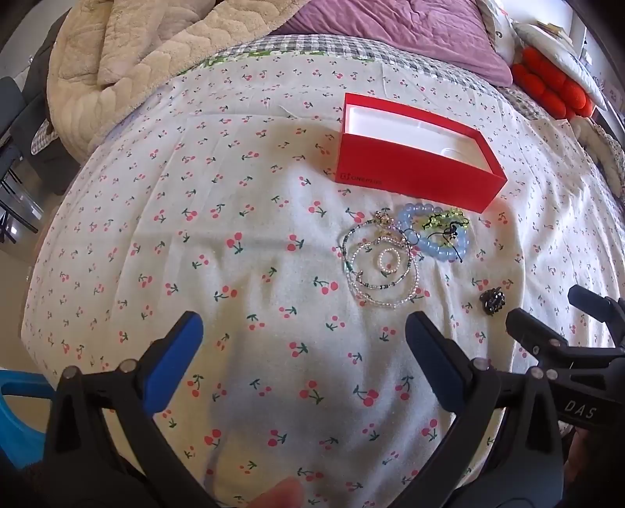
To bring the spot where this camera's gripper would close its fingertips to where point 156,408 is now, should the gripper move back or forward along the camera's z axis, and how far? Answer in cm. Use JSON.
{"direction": "back", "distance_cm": 7.6}

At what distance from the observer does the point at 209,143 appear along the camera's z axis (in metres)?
0.254

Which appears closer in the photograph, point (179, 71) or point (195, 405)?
point (195, 405)

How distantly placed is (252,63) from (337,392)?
0.478 m

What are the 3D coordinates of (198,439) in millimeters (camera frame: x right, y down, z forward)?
(-71, 132, 113)

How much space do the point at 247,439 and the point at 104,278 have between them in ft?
0.664

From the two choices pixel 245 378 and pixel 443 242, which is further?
pixel 443 242

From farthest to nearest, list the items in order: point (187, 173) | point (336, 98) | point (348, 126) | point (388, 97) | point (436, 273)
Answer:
point (388, 97)
point (336, 98)
point (187, 173)
point (348, 126)
point (436, 273)

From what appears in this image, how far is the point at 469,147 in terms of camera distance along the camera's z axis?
8.51 inches

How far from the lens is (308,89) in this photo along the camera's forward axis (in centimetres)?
30.1

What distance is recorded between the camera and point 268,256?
18.3 centimetres

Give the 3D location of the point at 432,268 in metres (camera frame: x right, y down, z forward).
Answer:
(0.112, 0.019, 0.185)

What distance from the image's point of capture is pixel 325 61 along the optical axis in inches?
12.90

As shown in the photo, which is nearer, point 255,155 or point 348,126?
point 348,126

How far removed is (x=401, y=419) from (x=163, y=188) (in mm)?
305

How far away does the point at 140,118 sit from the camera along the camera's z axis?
33.8 cm

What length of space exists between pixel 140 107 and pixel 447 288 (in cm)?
60.1

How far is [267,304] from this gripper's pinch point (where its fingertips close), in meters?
0.041

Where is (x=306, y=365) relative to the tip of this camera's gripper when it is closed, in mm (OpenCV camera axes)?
(3, 43, 12)

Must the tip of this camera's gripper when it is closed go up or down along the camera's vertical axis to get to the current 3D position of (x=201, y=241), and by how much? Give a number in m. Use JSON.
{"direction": "up", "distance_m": 0.039}

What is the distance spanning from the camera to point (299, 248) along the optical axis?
0.187 metres

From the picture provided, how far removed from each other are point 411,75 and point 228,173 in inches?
14.96

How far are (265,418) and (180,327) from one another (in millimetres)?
91

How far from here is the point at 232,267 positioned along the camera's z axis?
0.588ft

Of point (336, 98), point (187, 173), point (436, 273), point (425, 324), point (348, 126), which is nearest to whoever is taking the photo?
point (425, 324)

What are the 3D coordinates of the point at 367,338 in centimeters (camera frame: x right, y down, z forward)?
(4.6, 6.5, 15.6)

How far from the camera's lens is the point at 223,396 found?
13.0 centimetres
